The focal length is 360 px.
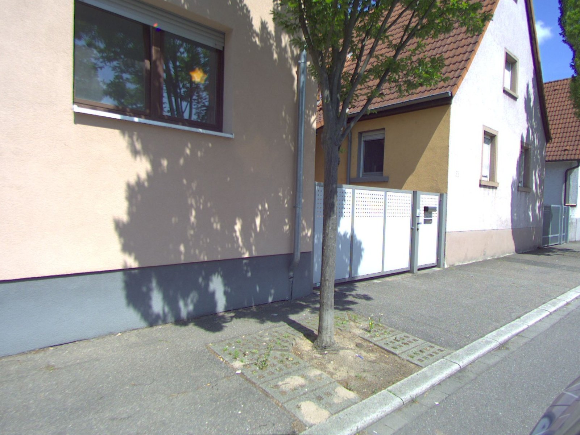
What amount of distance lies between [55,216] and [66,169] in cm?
44

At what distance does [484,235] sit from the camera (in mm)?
10188

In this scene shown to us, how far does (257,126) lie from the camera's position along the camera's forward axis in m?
4.81

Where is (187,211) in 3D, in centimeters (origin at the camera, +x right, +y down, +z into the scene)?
(-121, -6, 423)

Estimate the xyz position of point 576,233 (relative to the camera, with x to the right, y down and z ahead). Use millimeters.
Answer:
(13799, 764, 17571)

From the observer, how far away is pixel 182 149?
4126 millimetres

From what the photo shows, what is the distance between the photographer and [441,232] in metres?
8.73

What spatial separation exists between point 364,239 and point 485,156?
542 cm

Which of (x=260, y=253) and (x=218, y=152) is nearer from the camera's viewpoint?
(x=218, y=152)

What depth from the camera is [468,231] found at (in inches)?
375

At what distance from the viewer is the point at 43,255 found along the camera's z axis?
3.27 meters

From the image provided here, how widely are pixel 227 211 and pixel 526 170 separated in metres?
12.4

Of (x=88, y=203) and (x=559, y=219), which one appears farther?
(x=559, y=219)

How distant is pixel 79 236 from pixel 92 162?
2.35ft

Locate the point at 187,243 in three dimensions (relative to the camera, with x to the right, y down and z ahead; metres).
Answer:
(-1.21, 0.30, 4.23)

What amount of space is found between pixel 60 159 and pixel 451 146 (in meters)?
8.22

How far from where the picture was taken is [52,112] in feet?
10.7

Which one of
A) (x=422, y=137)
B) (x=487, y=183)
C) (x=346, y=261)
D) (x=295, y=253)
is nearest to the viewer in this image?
(x=295, y=253)

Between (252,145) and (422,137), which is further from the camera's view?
(422,137)

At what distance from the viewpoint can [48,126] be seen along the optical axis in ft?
10.7

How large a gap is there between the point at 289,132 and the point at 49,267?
3.33 m

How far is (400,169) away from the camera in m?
9.74

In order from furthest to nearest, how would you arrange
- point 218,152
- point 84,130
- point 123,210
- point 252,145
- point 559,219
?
point 559,219 > point 252,145 > point 218,152 > point 123,210 > point 84,130
